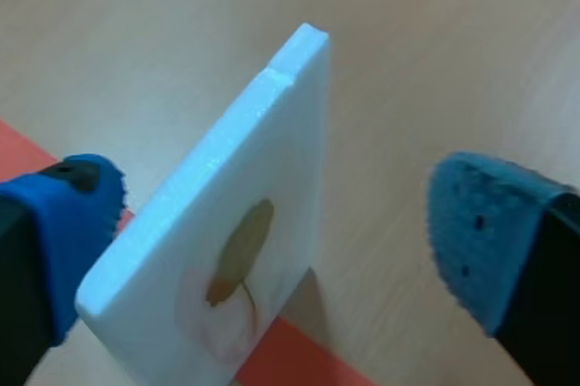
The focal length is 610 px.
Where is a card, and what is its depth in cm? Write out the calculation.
Position in the image: (223, 249)
Endpoints: (127, 370), (325, 107)
Span in the image = √((325 - 127)² + (370 - 107)²) = 329 px
Physical span ≈ 5.4 cm
Depth = focal length · physical span / span in the image = 610 · 5.4 / 329 = 10.0 cm
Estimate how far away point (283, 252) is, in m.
0.129
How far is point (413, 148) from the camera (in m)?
0.176
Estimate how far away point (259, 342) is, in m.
0.146
